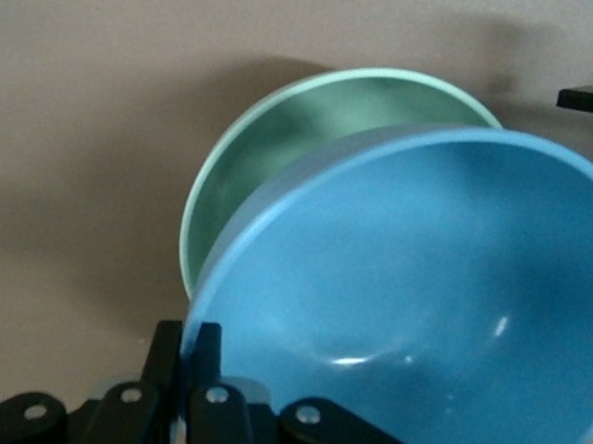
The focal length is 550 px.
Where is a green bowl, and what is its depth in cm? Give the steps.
Position in the image: (241, 168)
Edge pixels: (182, 220), (440, 80)
Apparent size = √((440 - 182)² + (220 - 80)²) = 294 px
Physical size ≈ 10.7 cm
Distance from the camera = focal length · physical size / apparent size = 550 · 10.7 / 294 = 20.0 cm
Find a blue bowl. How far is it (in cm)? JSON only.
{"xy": [449, 282], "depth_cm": 18.5}
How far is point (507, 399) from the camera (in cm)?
17.1
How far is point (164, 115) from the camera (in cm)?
24.0
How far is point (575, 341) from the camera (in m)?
0.160
